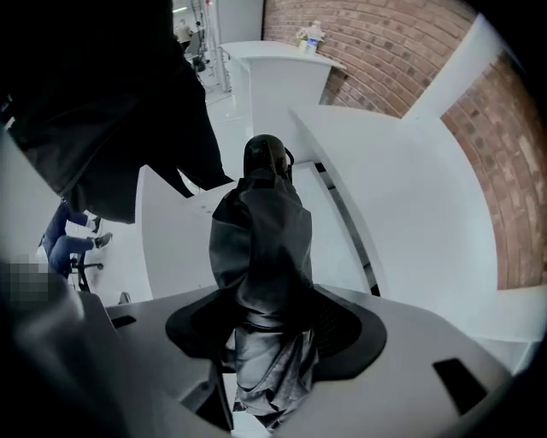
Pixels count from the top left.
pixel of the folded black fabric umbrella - (261, 249)
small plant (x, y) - Small plant not visible.
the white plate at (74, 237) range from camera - No white plate in this image.
